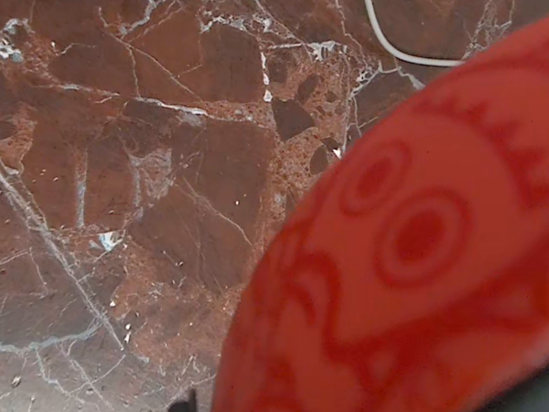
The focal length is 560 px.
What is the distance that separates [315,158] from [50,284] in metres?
0.17

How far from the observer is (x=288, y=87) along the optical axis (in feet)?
1.11

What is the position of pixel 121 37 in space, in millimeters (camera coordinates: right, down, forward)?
(-82, -84, 281)

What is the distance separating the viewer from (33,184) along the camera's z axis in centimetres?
27.3

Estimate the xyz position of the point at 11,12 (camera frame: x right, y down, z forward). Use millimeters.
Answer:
(-130, -89, 252)

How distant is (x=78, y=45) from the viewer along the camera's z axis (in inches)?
10.66

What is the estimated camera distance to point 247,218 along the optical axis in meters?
0.34

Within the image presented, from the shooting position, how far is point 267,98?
0.33m

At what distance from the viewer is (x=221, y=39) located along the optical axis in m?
0.31

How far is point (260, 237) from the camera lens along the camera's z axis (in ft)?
1.13

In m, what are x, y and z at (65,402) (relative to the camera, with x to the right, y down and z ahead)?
(-0.113, 0.095, 0.303)

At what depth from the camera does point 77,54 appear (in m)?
0.27

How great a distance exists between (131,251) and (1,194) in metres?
0.07

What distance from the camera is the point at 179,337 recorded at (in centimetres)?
33.0
